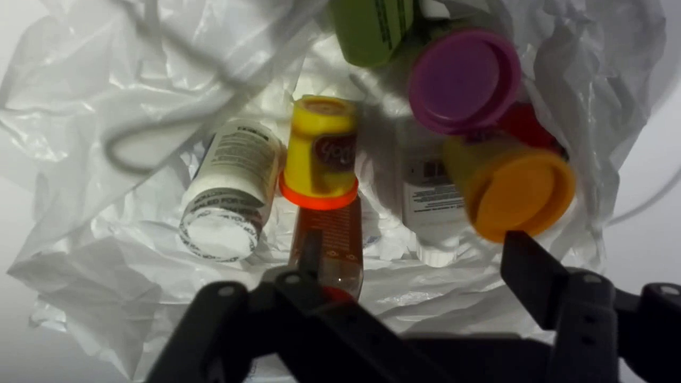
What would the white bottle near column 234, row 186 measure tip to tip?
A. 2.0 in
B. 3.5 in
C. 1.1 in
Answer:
B
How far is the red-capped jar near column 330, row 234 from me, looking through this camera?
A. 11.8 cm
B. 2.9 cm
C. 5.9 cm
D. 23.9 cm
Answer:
D
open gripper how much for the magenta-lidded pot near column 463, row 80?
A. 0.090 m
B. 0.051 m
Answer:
B
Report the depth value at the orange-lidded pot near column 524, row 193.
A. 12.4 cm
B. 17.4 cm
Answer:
B
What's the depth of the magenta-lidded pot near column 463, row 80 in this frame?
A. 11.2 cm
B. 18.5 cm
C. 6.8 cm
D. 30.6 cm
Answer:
B
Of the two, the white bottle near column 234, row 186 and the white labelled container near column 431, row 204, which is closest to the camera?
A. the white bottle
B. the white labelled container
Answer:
A
